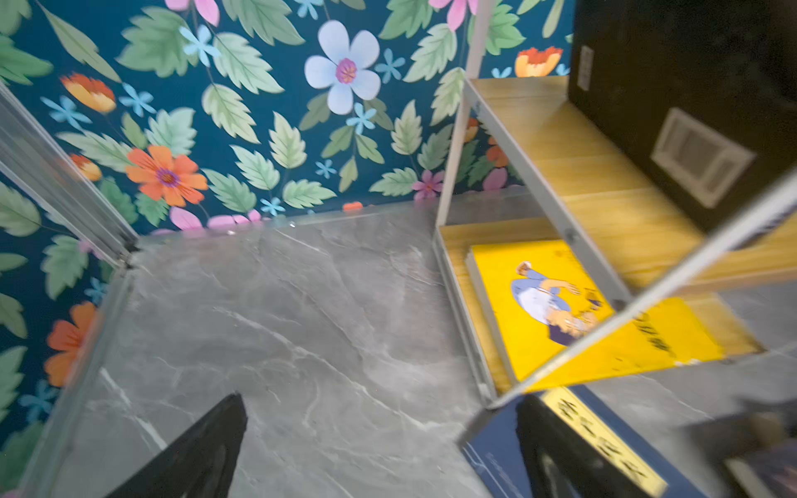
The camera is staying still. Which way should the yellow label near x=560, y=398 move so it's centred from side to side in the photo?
left
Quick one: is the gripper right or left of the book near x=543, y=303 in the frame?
left
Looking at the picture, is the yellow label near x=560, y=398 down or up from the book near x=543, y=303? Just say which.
down
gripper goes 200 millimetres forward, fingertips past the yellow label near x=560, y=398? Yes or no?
yes
